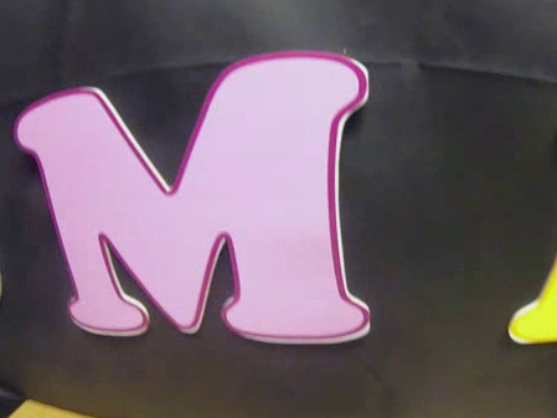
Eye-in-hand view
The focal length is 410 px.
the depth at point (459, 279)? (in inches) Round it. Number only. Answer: 13
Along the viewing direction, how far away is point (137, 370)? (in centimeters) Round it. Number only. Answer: 46
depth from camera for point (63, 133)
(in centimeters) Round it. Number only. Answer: 34
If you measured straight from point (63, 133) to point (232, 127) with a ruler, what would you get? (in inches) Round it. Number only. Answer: 7
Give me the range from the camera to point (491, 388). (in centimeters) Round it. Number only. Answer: 38
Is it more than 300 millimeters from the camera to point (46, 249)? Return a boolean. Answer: True
